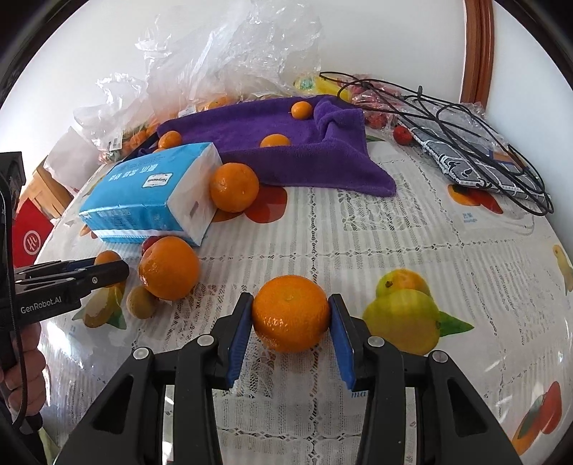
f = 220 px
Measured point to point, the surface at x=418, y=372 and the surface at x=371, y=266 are 90 millimeters apart.
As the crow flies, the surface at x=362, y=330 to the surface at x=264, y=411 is 68 millimeters.
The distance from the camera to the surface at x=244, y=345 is 89 millimeters.
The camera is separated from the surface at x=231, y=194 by 170 millimeters.
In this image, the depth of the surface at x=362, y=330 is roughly 83 millimeters.
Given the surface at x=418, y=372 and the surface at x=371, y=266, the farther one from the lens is the surface at x=371, y=266.
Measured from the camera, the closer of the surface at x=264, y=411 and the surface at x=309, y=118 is the surface at x=264, y=411.
